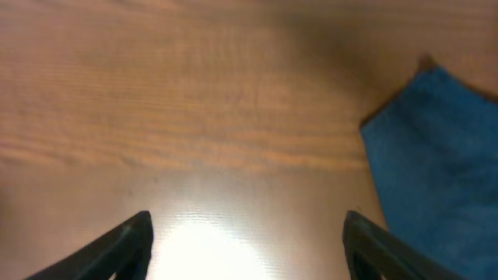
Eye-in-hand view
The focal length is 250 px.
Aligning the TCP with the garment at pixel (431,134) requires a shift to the right.
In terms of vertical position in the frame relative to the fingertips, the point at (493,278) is further down.
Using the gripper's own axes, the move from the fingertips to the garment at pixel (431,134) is 0.235 m to the right, 0.057 m down and 0.224 m forward.
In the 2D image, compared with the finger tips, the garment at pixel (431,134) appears higher.
